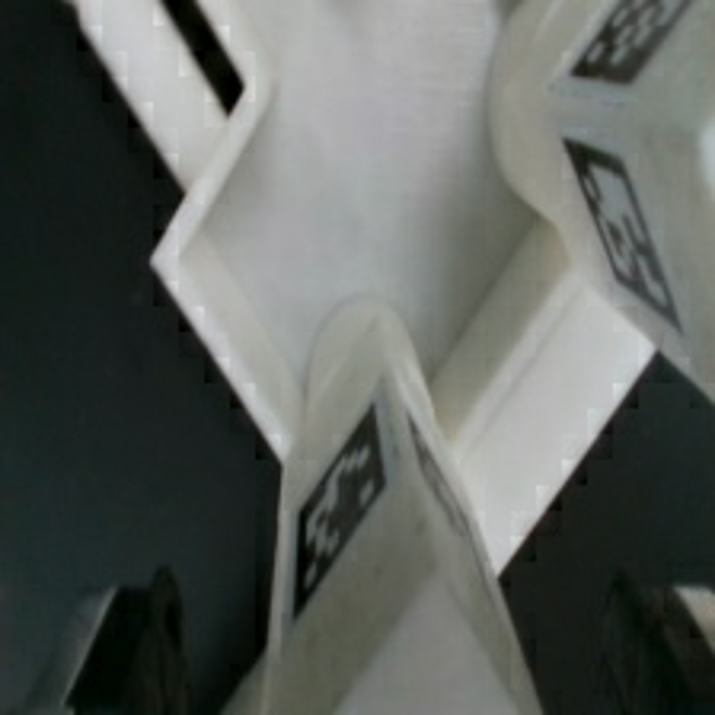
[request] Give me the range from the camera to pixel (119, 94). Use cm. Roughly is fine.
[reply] 13 cm, roughly.
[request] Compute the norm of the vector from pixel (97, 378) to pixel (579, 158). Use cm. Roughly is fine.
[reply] Just about 13 cm.
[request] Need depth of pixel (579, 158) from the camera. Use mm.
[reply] It's roughly 90 mm from the lens.
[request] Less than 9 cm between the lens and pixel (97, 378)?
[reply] no
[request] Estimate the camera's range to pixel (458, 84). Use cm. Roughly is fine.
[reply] 14 cm, roughly.
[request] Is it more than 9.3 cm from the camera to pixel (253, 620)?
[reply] yes
